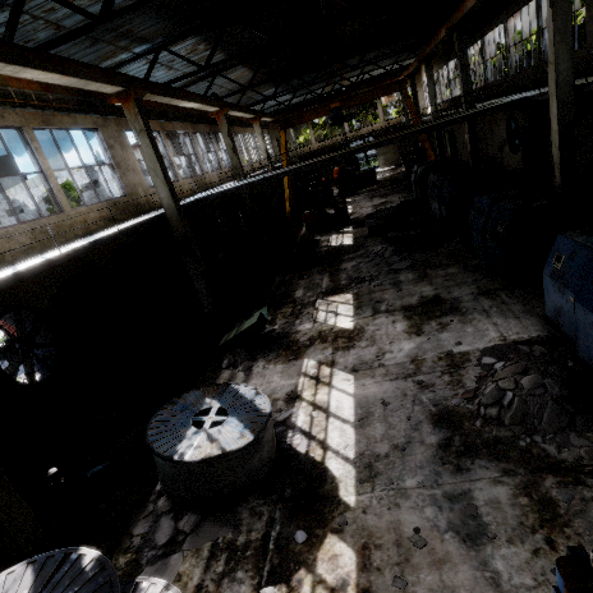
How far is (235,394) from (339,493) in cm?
256

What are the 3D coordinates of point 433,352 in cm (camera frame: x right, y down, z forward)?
(291, 120, 861)

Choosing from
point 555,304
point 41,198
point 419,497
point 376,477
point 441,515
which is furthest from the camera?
point 41,198

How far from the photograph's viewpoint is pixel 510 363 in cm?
695

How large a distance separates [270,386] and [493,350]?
4.75 m

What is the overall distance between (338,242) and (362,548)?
55.6 ft

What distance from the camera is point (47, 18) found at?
36.6 feet

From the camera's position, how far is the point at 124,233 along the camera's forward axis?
1212cm

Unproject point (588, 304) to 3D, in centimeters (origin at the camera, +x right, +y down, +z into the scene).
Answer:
(464, 15, 651)

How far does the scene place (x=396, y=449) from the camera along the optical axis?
628 cm

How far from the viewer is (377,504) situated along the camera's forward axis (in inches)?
214

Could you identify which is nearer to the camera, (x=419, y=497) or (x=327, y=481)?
(x=419, y=497)

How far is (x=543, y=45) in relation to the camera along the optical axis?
18451 mm

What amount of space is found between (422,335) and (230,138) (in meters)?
17.7

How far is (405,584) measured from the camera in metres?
4.31

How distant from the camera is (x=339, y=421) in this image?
7345mm

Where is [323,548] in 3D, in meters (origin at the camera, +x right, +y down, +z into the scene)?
(0.35, 3.22, 5.02)

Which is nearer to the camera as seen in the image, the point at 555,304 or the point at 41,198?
the point at 555,304

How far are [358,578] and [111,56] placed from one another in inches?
694

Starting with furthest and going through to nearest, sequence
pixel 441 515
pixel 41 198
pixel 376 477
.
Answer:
pixel 41 198 → pixel 376 477 → pixel 441 515

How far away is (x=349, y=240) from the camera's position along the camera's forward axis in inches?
798

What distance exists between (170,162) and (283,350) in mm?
15542

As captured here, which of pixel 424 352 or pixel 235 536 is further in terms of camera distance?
pixel 424 352
